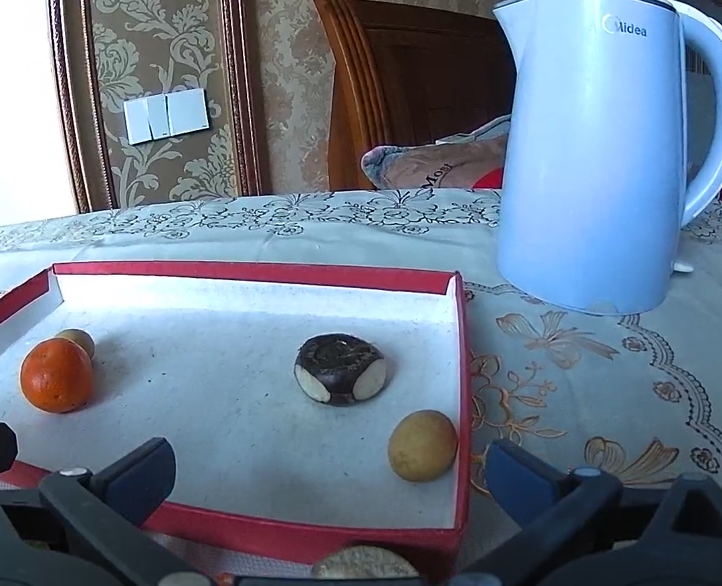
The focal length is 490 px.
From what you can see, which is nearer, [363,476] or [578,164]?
[363,476]

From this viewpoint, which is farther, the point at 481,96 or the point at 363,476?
the point at 481,96

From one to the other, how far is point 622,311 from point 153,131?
884 mm

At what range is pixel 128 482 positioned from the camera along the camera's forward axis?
9.5 cm

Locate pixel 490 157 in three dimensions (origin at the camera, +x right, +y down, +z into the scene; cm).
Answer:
(31.1, -32.5, 113.0)

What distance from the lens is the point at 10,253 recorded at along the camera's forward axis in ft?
1.578

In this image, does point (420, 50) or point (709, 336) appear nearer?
point (709, 336)

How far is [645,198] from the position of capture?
0.296 m

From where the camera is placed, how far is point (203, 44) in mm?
898

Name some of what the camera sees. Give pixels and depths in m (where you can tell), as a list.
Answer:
- small yellow fruit [78, 338]
- shallow red-rimmed tray [304, 535]: 0.144 m
- light-blue Midea kettle [600, 148]: 0.292 m
- patterned cloth [644, 379]: 0.249 m
- dark peeled-edged fruit [342, 369]: 0.230 m

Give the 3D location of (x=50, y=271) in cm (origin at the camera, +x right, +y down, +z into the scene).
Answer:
(-24.7, -2.1, 34.0)

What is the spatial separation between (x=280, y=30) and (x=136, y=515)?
3.883 ft

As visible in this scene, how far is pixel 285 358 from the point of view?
278 mm

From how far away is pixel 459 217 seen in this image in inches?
19.87

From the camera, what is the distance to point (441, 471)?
0.623ft

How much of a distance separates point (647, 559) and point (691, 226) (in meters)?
0.577

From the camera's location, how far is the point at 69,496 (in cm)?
7.0

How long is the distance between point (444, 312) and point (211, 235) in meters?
0.270
